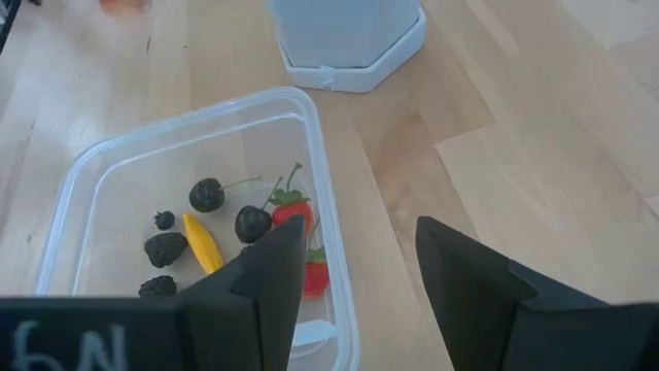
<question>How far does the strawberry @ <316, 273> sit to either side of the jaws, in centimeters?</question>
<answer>left 1.8 cm</answer>
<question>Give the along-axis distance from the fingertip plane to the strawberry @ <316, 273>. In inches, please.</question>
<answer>2.8 in</answer>
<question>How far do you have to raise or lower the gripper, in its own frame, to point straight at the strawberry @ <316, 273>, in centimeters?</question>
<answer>down 6.2 cm</answer>
